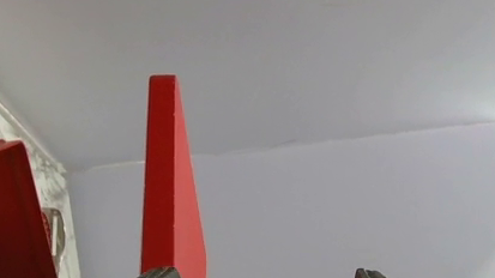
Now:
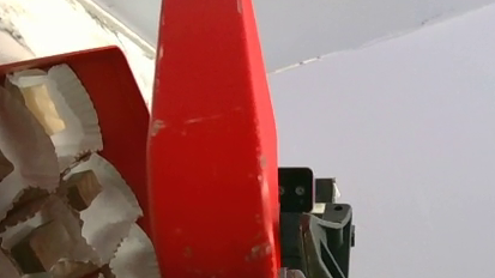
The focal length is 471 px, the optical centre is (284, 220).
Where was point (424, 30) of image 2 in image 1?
[278, 151]
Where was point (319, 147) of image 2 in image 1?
hidden
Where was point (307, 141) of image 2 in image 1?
hidden
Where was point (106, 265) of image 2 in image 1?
out of view
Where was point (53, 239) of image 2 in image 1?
out of view
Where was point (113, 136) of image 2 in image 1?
out of view
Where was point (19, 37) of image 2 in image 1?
out of view
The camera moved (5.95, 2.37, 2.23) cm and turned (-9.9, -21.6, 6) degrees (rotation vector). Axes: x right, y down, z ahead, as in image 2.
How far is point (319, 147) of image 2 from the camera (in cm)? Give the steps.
Match in image 1: hidden, so can't triangulate
Estimated depth ≈ 86.5 cm
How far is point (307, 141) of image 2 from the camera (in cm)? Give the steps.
Match in image 1: hidden, so can't triangulate
Estimated depth ≈ 86.8 cm
